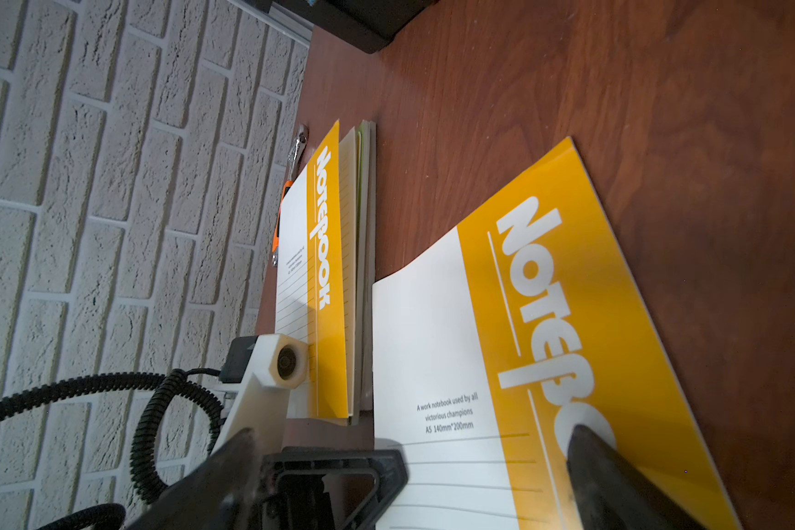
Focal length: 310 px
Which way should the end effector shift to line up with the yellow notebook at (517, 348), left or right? Right
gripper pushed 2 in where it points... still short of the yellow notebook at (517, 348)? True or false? False
